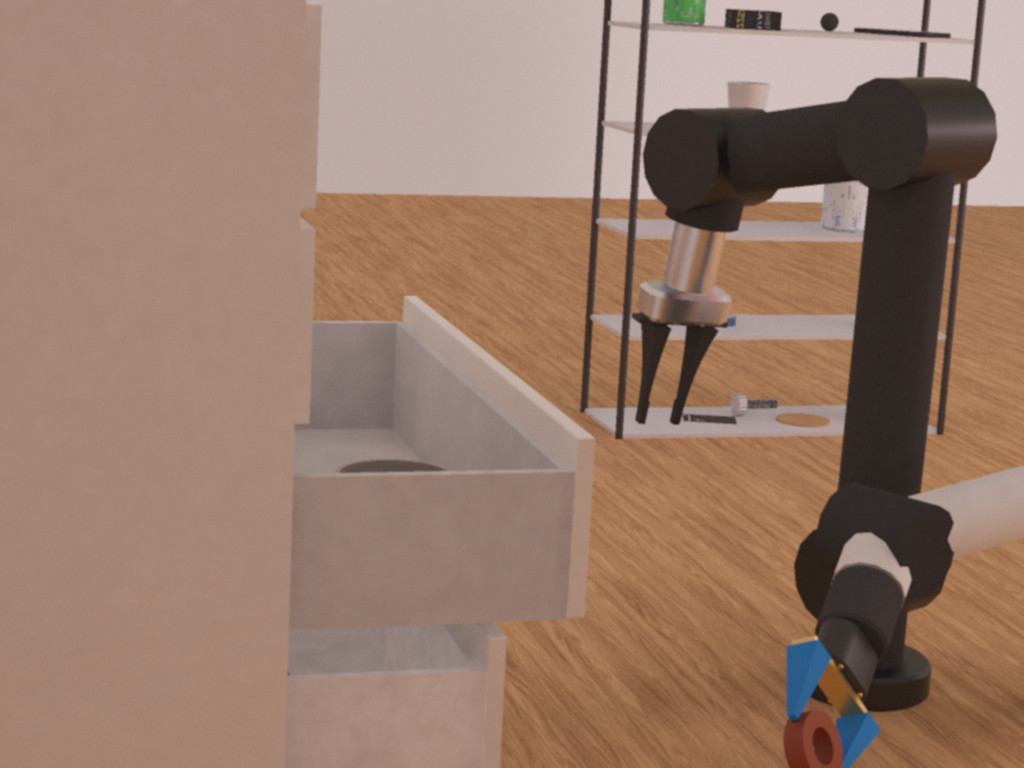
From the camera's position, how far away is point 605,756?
1827mm

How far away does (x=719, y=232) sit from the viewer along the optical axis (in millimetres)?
2113

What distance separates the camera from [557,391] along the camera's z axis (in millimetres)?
3389

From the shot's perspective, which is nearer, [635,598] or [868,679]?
[868,679]

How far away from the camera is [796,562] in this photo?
79.00 inches

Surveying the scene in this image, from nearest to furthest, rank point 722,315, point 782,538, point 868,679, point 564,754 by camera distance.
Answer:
point 868,679
point 564,754
point 722,315
point 782,538

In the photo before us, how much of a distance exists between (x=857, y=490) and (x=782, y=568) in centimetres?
60.7

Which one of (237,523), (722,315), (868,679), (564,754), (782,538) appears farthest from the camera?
(782,538)

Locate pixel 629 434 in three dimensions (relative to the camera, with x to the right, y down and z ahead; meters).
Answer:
(0.182, 0.078, 3.074)

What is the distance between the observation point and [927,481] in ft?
9.524

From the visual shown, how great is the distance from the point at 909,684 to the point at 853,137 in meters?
0.546

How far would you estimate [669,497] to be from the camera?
2.741 m

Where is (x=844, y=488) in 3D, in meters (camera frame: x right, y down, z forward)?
(0.311, 0.098, 1.853)

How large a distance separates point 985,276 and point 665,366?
5.422 ft

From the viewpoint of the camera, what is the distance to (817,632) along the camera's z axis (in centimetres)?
174.9

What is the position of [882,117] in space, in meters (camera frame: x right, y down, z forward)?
(0.350, -0.252, 1.873)

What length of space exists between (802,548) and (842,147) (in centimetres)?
40.5

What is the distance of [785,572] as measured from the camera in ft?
7.945

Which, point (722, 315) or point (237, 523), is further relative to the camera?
point (722, 315)

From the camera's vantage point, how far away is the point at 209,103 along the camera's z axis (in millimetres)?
1182

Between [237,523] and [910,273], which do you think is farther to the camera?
[910,273]

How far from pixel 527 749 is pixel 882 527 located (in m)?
0.385

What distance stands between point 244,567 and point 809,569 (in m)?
0.884
